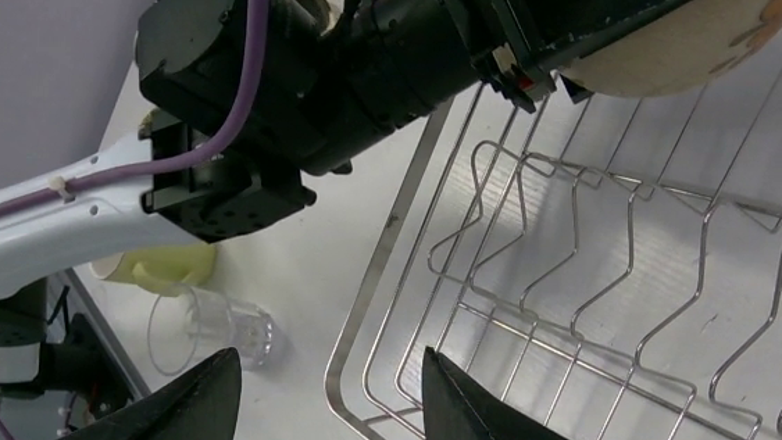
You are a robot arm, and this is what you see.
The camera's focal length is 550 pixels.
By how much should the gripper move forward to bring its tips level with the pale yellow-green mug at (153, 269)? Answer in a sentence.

The along-axis distance from the fingertips to the pale yellow-green mug at (153, 269) works out to 28.2 centimeters.

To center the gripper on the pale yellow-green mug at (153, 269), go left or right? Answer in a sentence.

From the hand's current position, the pale yellow-green mug at (153, 269) is to the left.

